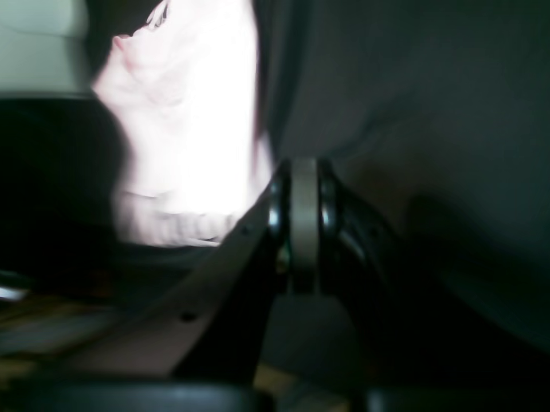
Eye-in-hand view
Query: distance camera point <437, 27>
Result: That's 0.164m.
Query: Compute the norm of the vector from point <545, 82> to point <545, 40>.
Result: My estimate is 0.019m.
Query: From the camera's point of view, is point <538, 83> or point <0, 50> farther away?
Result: Point <0, 50> is the more distant one.
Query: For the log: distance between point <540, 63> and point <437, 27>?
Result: Around 0.056m.
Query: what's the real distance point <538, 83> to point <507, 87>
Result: Estimated: 0.013m.
